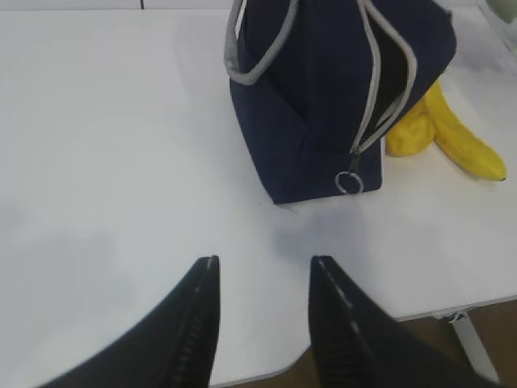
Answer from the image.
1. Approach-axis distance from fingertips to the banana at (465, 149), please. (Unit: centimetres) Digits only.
36.8
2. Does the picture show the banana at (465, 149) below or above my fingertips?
Above.
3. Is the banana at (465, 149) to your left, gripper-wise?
No.
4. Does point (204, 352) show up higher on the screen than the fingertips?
No.
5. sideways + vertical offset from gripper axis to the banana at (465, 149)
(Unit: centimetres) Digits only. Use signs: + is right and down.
[24.5, 6.3]
